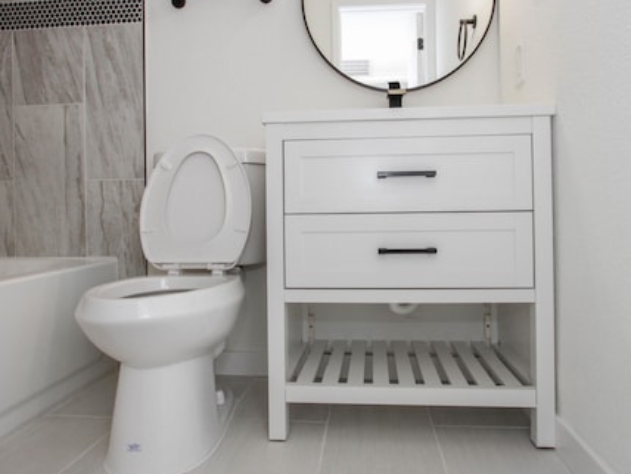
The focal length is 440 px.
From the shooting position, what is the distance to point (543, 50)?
123cm

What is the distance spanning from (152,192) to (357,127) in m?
0.75

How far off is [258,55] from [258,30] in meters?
0.10

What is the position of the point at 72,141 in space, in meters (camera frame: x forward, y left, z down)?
(1.90, 1.03, -0.41)

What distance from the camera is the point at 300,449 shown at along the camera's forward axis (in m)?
1.26

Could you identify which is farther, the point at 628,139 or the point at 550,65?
the point at 550,65

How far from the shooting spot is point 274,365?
1292mm

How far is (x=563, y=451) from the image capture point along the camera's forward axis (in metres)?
1.15

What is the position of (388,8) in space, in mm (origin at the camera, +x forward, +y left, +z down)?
(1652, -284, -888)

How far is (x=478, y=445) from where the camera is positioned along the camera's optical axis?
4.13ft

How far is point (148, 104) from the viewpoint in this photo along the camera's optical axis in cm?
184

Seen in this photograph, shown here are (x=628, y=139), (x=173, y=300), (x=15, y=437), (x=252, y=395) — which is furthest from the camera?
(x=252, y=395)

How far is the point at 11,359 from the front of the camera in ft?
4.50

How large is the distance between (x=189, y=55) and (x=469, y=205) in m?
1.31

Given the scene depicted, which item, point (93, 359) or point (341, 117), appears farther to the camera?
point (93, 359)

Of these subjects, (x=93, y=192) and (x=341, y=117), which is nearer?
(x=341, y=117)

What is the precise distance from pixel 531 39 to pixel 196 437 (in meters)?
1.50

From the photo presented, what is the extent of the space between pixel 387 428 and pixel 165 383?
2.17ft

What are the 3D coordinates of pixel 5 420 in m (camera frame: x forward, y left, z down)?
(1.38, 0.92, 0.54)

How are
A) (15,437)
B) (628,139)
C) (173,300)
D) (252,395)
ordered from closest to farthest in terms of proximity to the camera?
(628,139), (173,300), (15,437), (252,395)

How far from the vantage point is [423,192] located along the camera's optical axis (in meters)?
1.21

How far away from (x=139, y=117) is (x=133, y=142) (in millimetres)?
108

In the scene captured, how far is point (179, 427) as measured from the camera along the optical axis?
1.18 metres
